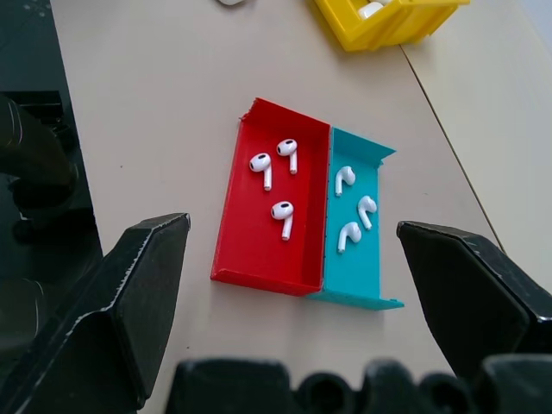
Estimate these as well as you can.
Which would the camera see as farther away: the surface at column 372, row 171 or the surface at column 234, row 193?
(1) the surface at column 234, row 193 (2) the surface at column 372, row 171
(2) the surface at column 372, row 171
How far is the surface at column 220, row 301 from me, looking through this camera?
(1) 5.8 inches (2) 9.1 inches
(2) 9.1 inches
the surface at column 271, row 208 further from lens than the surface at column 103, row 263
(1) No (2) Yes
(2) Yes
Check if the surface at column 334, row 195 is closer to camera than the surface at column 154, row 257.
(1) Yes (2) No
(2) No
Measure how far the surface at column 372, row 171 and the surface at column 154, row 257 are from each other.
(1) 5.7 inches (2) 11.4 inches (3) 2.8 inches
(2) 11.4 inches
